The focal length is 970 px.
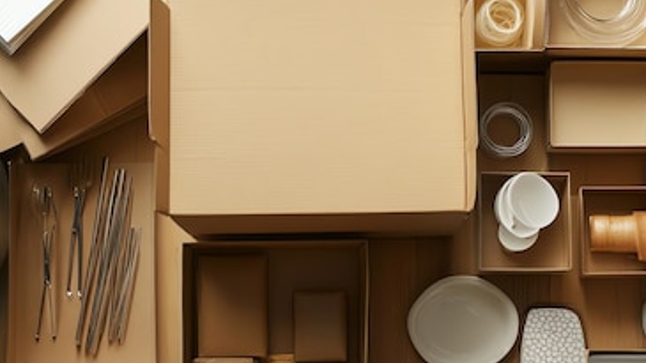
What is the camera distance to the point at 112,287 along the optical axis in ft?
5.05

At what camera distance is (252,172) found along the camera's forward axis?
1230 millimetres

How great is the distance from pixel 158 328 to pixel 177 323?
3 centimetres

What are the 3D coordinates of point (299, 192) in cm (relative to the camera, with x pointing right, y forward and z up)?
(-3, 122, -1)

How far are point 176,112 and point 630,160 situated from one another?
0.75 metres

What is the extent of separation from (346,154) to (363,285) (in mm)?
312

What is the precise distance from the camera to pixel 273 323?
1547mm

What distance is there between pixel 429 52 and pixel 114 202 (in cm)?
58

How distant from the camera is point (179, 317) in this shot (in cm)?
155

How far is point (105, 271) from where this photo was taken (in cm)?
153

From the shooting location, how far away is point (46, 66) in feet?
4.73

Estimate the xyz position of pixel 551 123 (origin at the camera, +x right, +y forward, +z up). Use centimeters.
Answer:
(36, 150, 9)

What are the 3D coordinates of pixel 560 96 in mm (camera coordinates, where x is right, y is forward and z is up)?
(371, 1509, 133)

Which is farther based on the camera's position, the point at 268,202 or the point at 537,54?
the point at 537,54

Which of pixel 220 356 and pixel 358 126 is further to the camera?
pixel 220 356

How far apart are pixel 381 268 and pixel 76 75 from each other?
0.55 m

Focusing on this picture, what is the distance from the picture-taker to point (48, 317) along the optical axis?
5.06 ft

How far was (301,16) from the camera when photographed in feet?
4.09

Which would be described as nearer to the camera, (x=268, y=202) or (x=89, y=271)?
(x=268, y=202)

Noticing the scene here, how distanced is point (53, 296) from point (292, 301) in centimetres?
37

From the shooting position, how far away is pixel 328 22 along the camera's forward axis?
1248 millimetres
